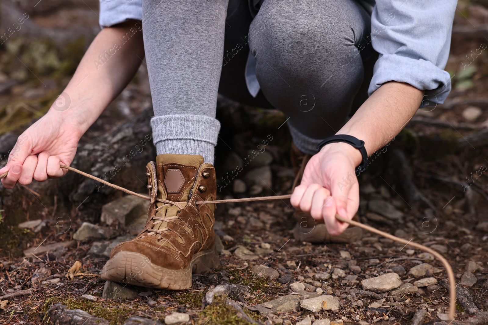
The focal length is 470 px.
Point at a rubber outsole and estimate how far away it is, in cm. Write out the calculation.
Position in the image: (155, 272)
Endpoints: (102, 272), (218, 265)
Size in the image = sqrt((218 - 102)^2 + (272 - 265)^2) = 116 px
Physical size: about 16.4 cm
Distance = focal length * physical size / size in the image = 470 * 16.4 / 116 = 66.4 cm
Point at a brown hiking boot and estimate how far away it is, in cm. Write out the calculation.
Position in the image: (170, 228)
Endpoints: (147, 286), (200, 156)
Size in the image = sqrt((200 - 147)^2 + (286 - 156)^2) = 140 px
Physical size: about 22.0 cm
Distance = focal length * physical size / size in the image = 470 * 22.0 / 140 = 73.9 cm
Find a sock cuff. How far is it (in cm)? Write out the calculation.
Position in the image: (185, 128)
Endpoints: (151, 126), (219, 129)
Size in the image = sqrt((219 - 151)^2 + (129 - 126)^2) = 68 px
Physical size: about 11.0 cm
Distance = focal length * physical size / size in the image = 470 * 11.0 / 68 = 76.0 cm
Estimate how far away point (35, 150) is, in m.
0.746
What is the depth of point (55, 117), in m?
0.782
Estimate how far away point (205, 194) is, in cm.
76.6
